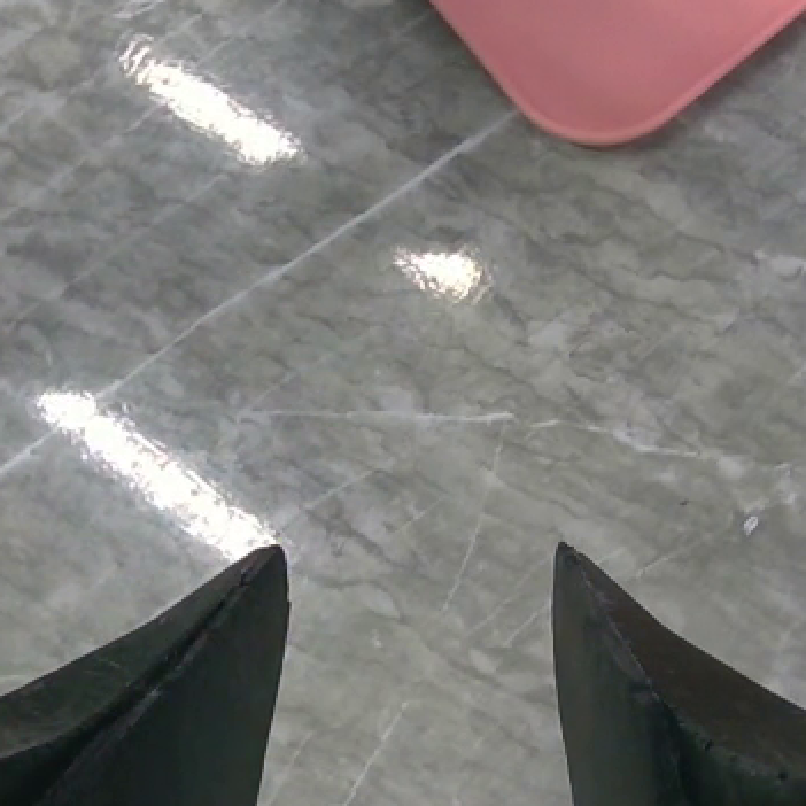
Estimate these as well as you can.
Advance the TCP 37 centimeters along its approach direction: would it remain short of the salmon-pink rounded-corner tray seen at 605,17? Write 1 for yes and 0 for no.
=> 0
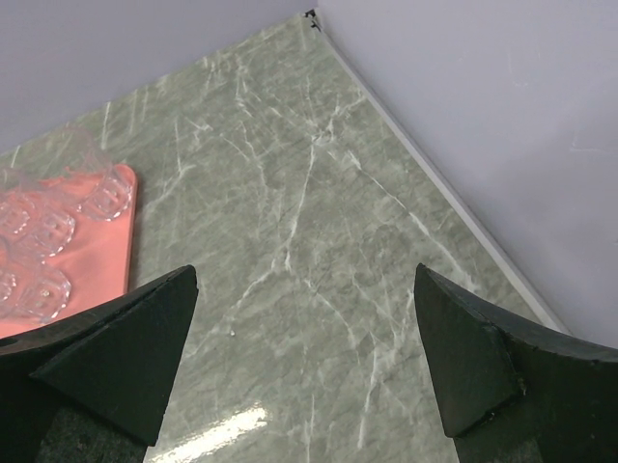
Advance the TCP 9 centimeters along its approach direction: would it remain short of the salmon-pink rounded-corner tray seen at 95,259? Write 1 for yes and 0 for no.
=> 1
